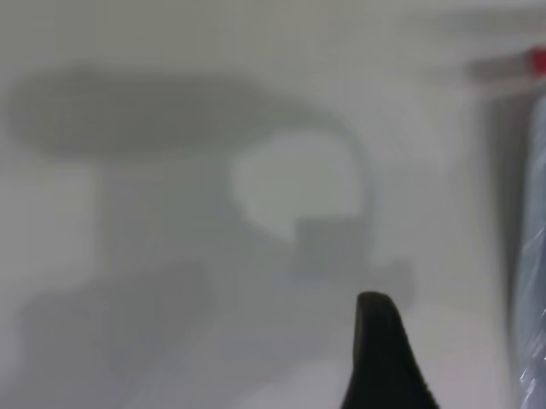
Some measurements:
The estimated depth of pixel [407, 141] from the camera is 23.9cm.
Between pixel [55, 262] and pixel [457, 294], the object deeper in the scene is pixel [457, 294].
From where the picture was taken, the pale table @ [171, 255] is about 21.5cm away.
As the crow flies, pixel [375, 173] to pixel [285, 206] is 4.5cm.
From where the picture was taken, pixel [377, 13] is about 23.2cm away.
